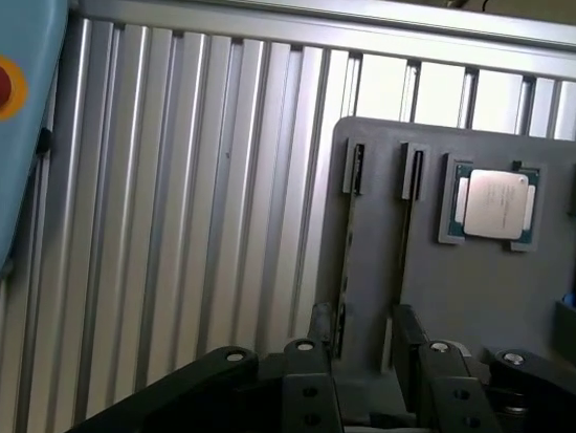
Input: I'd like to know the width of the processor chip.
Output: Just about 40 millimetres.
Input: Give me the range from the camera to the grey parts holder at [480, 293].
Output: Around 275 millimetres.
